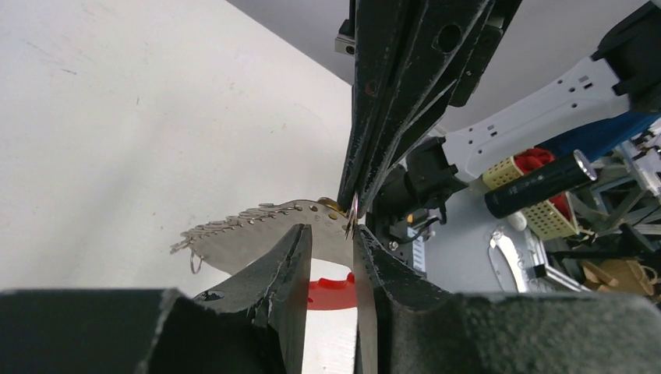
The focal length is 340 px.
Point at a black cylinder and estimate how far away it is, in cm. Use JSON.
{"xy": [565, 174], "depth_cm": 67.4}
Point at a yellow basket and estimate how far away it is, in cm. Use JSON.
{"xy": [549, 225], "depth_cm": 86.5}
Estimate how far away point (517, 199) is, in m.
0.746
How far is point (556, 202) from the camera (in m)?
0.903
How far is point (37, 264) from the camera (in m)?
0.275
